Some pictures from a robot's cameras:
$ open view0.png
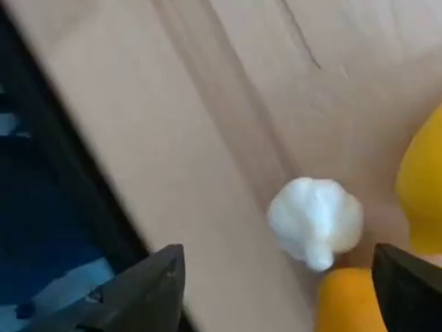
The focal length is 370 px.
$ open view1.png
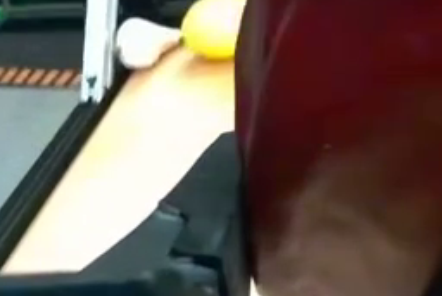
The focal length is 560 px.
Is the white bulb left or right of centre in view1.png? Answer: left
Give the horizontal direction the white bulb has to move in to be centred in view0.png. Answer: left
